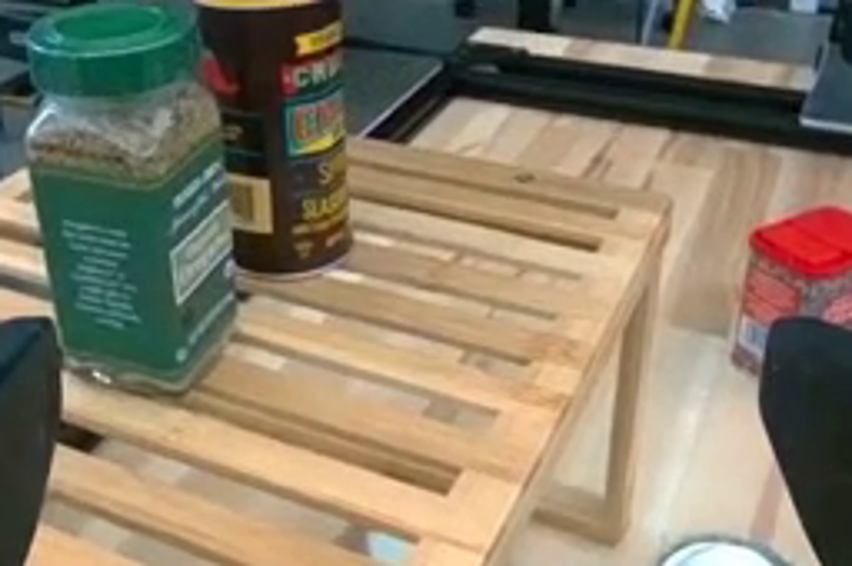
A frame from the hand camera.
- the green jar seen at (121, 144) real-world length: 0.111 m
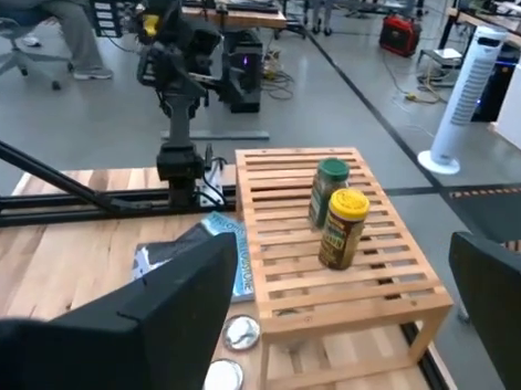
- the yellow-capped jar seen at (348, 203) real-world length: 0.115 m
